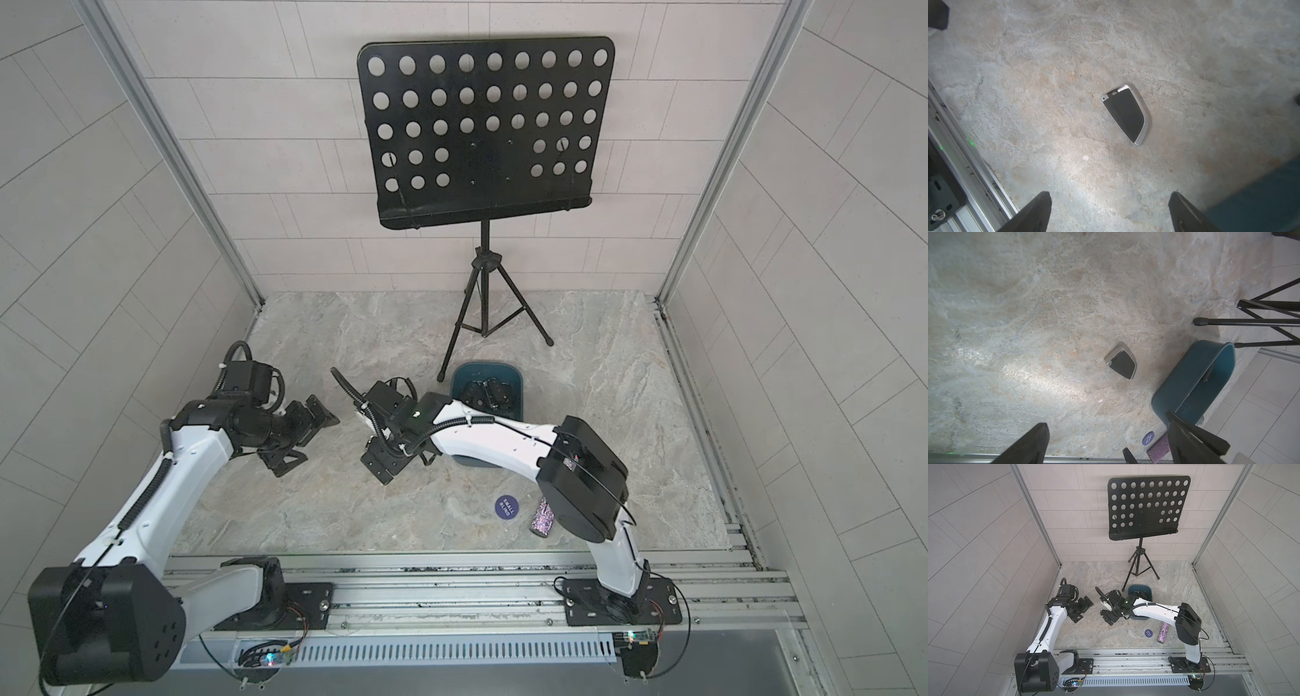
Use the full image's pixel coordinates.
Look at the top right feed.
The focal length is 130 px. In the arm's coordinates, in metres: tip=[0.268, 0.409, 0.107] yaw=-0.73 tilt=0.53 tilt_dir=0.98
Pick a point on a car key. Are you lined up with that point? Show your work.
Car key: at (1126, 114)
Spot straight below the gripper: (1115, 163)
Gap right in the picture ≈ 0.015 m
Gap up in the picture ≈ 0.062 m
Picture right, in the arm's axes = (cos(yaw), sin(yaw)) = (cos(-0.73), sin(-0.73)) = (0.745, -0.667)
Picture up, in the arm's axes = (-sin(yaw), cos(yaw)) = (0.667, 0.745)
Move = gap right × picture right + gap up × picture up = 0.015 × (0.745, -0.667) + 0.062 × (0.667, 0.745) = (0.053, 0.036) m
Goal = tip + move = (0.268, 0.409) + (0.053, 0.036) = (0.321, 0.445) m
Length of the move = √(0.053² + 0.036²) = 0.064 m
Lined up (within 0.02 m)? 0.064 ≥ 0.02, so no
